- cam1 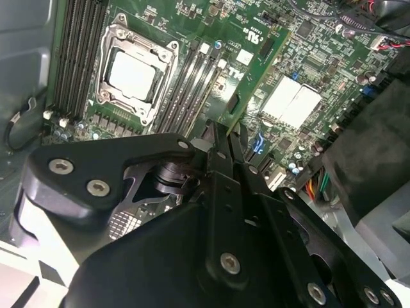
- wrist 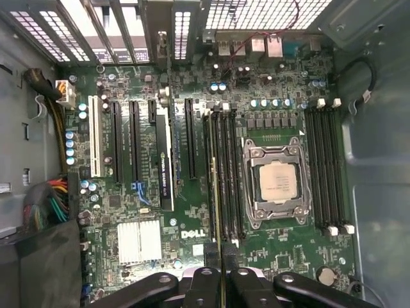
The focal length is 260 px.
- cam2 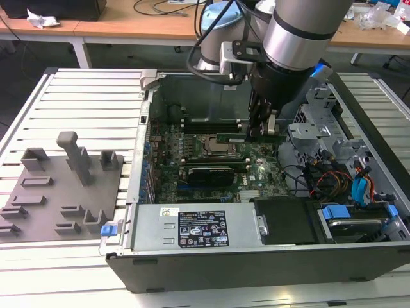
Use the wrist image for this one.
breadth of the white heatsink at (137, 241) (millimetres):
43
